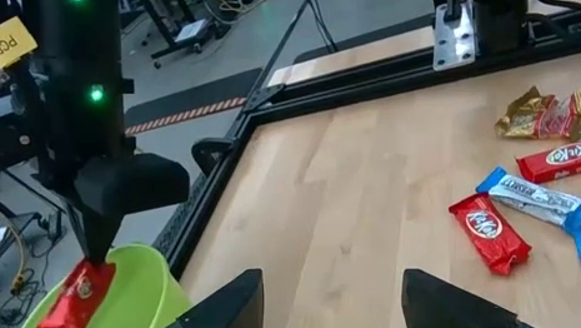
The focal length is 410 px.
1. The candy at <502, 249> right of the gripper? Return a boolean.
True
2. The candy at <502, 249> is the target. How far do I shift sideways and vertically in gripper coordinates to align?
5.9 inches right, 2.9 inches down.
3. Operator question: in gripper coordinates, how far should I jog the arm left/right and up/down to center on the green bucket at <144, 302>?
6.0 inches left, 5.5 inches down.
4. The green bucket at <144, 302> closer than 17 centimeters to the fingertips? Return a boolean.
False
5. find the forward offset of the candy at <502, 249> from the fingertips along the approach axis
7.7 inches.
